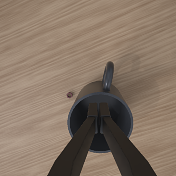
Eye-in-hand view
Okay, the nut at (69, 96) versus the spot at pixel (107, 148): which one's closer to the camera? the spot at pixel (107, 148)
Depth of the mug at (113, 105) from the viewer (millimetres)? approx. 259 millimetres
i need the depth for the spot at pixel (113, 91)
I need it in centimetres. approx. 19.5 centimetres
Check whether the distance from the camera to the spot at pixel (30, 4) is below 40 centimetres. yep
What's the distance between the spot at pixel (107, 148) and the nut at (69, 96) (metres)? approx. 0.110 metres
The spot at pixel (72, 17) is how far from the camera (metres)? approx. 0.237 metres
